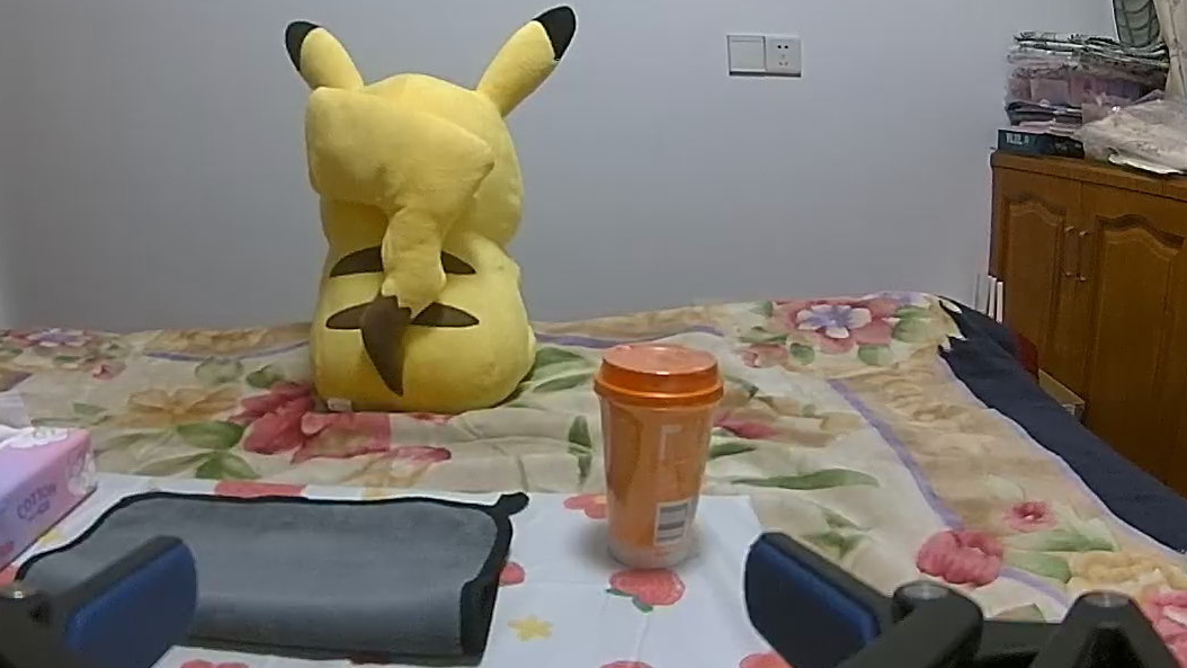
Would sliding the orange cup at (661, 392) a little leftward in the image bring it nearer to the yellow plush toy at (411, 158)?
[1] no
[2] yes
[2]
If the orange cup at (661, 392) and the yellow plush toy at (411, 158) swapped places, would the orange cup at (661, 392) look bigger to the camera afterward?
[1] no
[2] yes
[1]
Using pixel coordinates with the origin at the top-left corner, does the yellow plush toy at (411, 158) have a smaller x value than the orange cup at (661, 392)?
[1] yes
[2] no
[1]
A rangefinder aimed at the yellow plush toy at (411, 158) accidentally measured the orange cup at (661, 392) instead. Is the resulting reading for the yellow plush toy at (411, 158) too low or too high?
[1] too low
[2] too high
[1]
